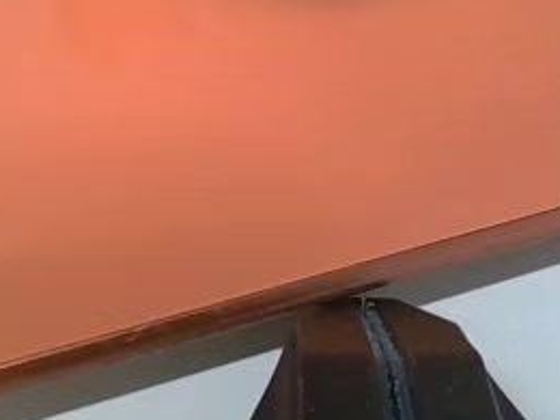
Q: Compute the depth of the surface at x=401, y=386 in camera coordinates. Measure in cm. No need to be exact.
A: 7
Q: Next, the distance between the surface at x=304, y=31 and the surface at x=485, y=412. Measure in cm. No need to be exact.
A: 4
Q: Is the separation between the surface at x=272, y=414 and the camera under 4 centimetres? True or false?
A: false
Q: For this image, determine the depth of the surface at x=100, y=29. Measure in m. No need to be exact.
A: 0.08
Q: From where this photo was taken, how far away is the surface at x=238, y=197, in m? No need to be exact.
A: 0.09
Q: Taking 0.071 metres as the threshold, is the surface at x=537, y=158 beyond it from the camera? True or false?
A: true
